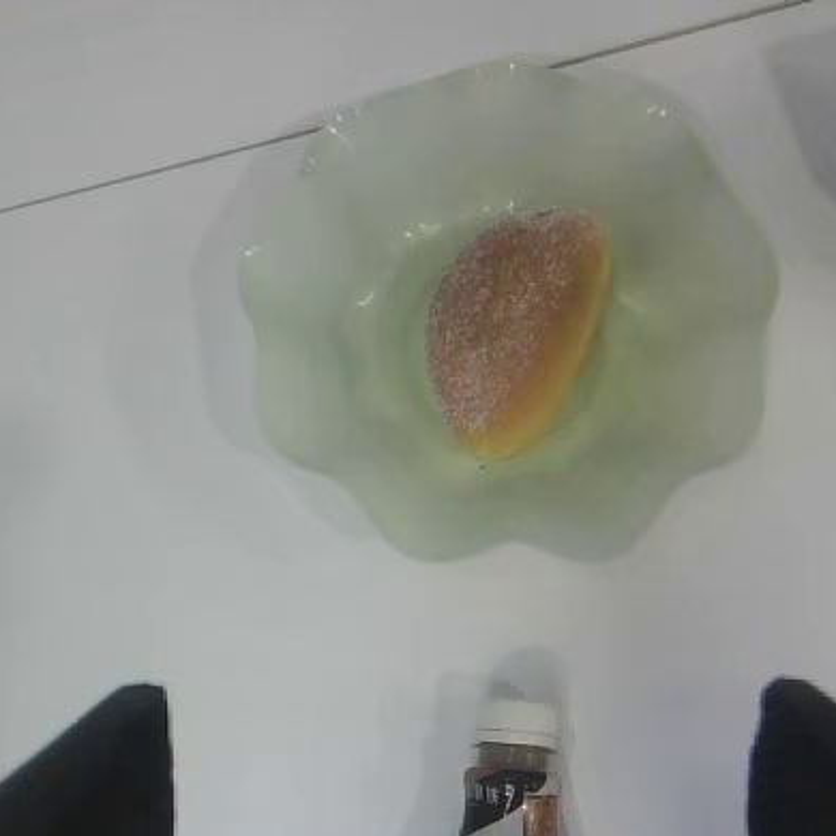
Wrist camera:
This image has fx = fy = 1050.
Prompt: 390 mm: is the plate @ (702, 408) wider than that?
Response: No.

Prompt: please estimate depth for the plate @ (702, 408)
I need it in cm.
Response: ~44.3 cm.

